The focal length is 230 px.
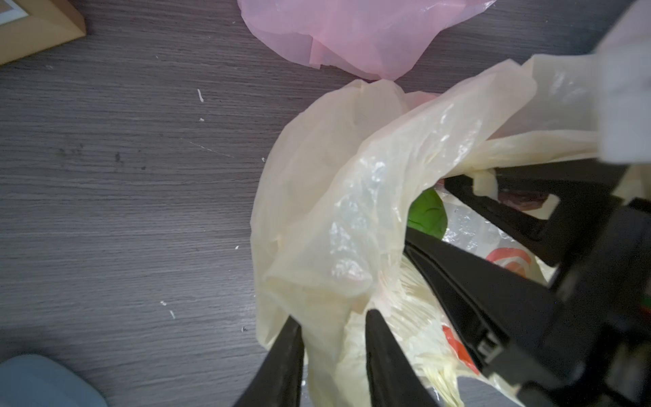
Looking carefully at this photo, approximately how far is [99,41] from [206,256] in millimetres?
169

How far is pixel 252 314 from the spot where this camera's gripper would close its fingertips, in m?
0.125

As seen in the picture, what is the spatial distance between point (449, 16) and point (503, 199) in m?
0.121

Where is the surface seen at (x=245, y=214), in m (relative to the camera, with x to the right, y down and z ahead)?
(-0.070, 0.013, 0.190)

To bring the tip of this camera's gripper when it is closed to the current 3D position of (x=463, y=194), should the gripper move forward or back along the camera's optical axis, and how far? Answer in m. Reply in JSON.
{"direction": "forward", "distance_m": 0.049}

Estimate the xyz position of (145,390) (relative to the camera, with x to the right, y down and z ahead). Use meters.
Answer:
(-0.145, 0.142, 0.179)

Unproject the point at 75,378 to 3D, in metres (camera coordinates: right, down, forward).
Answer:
(-0.188, 0.125, 0.168)

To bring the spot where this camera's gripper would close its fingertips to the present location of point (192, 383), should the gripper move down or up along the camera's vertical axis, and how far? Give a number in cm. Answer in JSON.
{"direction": "down", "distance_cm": 9.2}

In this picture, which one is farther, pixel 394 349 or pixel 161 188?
pixel 161 188

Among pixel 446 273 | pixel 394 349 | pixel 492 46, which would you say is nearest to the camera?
pixel 394 349

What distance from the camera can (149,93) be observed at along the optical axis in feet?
0.574

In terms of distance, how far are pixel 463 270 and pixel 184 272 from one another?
0.195m

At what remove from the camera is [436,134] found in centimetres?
8.5

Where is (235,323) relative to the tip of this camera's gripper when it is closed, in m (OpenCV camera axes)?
(-0.079, 0.049, 0.095)

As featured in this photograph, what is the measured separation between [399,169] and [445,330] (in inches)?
4.72

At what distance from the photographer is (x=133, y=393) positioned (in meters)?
0.177

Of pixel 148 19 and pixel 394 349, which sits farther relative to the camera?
pixel 148 19

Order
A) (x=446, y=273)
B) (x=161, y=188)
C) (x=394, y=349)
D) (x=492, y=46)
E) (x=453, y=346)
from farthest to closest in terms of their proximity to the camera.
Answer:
(x=492, y=46) → (x=161, y=188) → (x=453, y=346) → (x=446, y=273) → (x=394, y=349)

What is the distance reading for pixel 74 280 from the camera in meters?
0.169

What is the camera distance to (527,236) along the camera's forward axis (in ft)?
0.425

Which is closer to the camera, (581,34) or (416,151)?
(416,151)

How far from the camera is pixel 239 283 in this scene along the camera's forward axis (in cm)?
19.1

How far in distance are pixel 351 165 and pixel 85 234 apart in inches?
8.40

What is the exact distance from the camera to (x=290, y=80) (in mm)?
194

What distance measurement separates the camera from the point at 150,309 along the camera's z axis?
17.9 centimetres

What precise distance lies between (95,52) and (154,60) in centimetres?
3.9

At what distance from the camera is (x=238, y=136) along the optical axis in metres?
0.188
